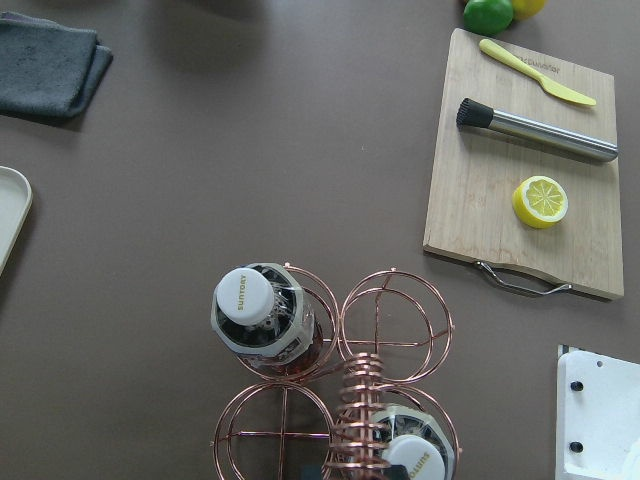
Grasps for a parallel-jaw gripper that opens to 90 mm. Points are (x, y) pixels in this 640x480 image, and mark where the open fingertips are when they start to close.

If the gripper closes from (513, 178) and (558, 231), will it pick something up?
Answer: Yes

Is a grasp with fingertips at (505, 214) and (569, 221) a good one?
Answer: Yes

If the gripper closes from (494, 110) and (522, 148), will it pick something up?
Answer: Yes

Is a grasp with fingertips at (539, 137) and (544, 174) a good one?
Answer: No

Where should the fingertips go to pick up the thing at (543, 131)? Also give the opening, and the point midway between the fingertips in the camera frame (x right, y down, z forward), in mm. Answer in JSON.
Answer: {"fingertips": [[514, 110], [516, 152]], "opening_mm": 64, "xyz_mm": [247, -141, 589]}

